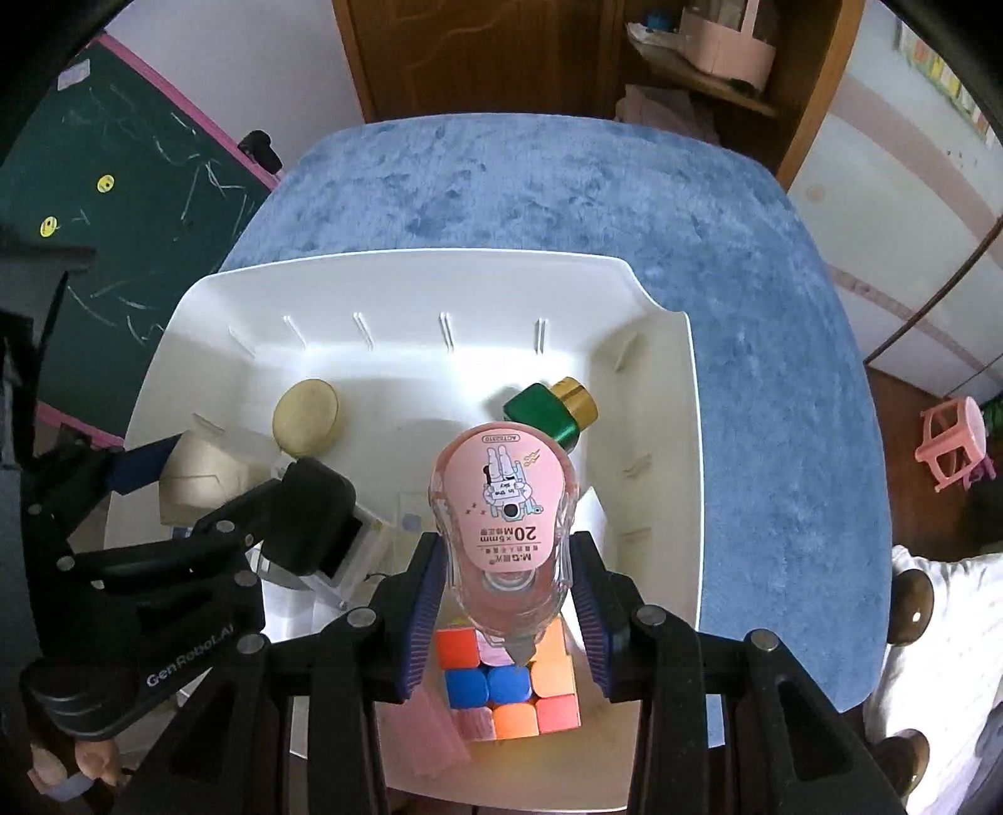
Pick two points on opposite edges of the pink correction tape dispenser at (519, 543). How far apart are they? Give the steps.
True size: about 3.4 cm
Edge pixels: (444, 538), (567, 547)
Size in pixels = sqrt((567 - 444)^2 + (547 - 538)^2) = 123 px
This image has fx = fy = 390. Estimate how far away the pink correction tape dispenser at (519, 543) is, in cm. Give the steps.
Distance from the camera = focal length * true size / size in pixels = 390 * 3.4 / 123 = 10.8 cm
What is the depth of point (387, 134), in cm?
36.9
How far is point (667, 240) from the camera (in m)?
0.282
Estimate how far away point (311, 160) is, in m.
0.362
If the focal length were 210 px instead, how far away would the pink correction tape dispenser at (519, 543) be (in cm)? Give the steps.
Distance from the camera = focal length * true size / size in pixels = 210 * 3.4 / 123 = 5.8 cm
